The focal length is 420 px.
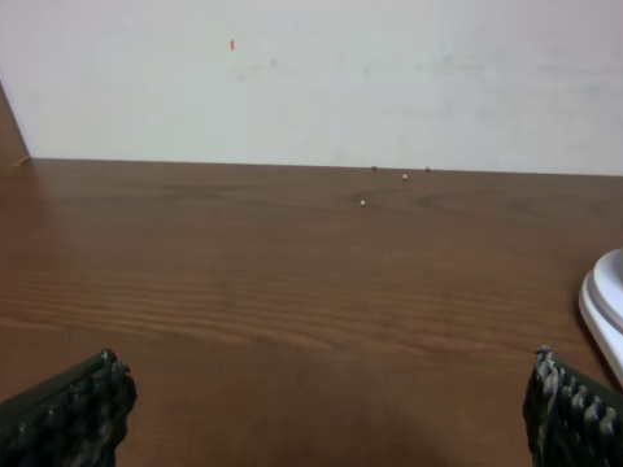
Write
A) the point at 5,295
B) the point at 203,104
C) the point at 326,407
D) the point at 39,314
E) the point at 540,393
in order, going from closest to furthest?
the point at 540,393 → the point at 326,407 → the point at 39,314 → the point at 5,295 → the point at 203,104

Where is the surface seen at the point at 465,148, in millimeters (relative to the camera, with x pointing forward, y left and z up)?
(579, -215, 119)

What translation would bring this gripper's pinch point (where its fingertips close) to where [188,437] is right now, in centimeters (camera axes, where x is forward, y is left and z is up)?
(16.5, 7.9, -9.1)

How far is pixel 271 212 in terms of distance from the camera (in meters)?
0.505

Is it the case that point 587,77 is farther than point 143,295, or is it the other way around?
point 587,77

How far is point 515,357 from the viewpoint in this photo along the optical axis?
302 millimetres

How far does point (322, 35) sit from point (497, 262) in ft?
1.152

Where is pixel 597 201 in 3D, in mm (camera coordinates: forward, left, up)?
(500, -354, 39)

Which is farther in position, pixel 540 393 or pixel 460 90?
pixel 460 90

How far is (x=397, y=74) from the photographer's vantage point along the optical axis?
1.780 ft

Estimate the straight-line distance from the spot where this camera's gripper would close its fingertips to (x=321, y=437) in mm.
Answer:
185

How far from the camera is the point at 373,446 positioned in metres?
0.249

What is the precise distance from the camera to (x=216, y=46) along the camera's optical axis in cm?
55.9

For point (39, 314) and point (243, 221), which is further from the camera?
point (243, 221)

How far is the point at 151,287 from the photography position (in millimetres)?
390

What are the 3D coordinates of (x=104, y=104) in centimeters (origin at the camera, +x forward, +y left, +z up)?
(62.4, 29.9, 18.7)

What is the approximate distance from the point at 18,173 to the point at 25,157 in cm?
5.8

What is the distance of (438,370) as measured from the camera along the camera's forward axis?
0.296 meters

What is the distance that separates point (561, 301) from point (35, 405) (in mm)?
383

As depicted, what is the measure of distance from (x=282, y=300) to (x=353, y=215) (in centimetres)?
16.5

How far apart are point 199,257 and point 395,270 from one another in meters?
0.195

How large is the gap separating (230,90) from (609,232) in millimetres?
500

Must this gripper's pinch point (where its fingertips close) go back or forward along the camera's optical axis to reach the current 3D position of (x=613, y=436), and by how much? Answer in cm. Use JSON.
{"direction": "back", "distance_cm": 2.8}

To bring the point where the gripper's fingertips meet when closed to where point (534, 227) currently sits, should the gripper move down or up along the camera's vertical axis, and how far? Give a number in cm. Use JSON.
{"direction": "up", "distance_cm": 4.0}

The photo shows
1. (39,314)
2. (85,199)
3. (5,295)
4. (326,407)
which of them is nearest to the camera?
(326,407)

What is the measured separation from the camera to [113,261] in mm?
428

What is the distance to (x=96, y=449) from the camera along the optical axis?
88 millimetres
